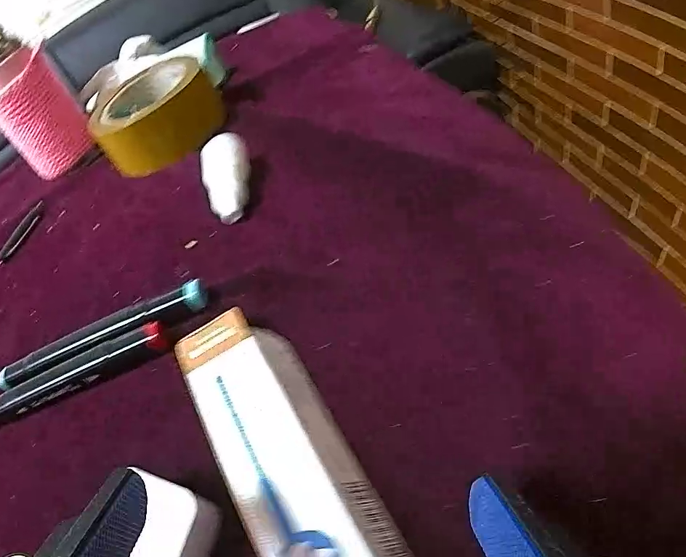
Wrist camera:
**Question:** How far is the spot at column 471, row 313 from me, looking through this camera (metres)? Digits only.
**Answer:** 0.173

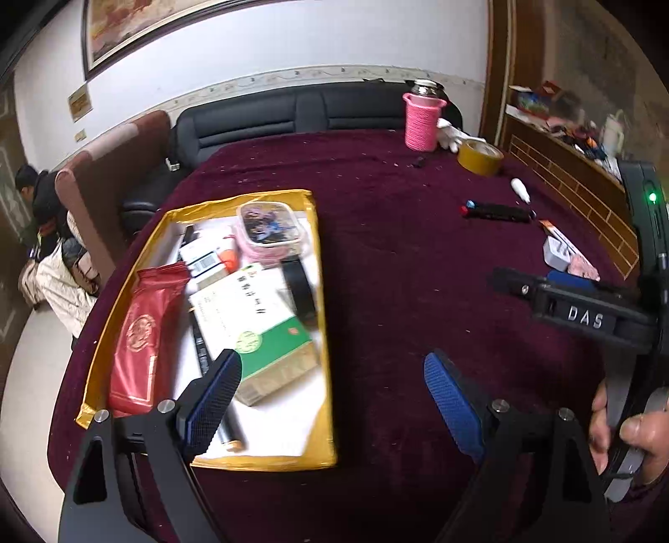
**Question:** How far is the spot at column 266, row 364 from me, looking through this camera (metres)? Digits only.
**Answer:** 0.160

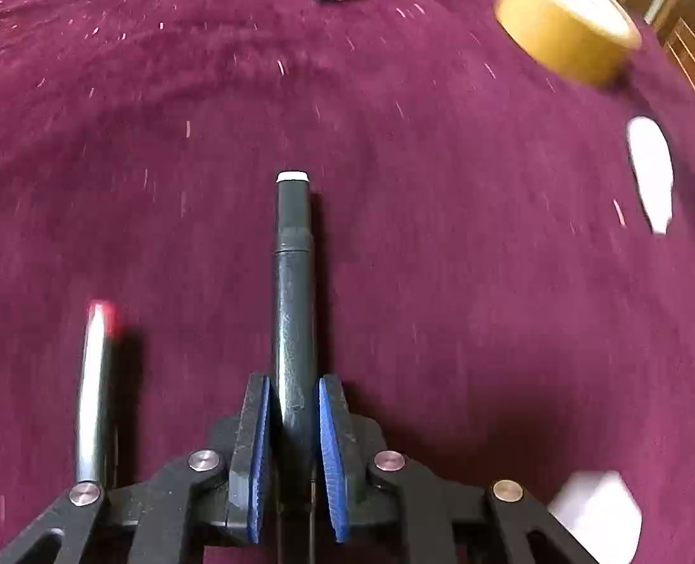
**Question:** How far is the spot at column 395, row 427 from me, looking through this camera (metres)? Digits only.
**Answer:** 0.136

